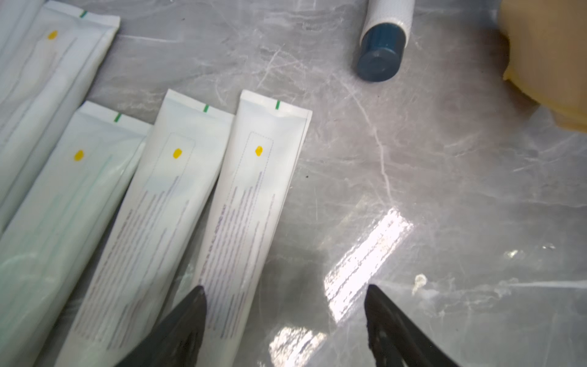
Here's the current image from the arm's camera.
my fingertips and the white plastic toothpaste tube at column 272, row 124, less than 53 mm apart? no
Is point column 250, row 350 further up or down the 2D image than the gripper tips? down
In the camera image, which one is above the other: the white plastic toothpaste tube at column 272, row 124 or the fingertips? the white plastic toothpaste tube at column 272, row 124
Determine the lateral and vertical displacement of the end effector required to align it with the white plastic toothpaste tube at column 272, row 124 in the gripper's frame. 11 mm to the left and 57 mm up
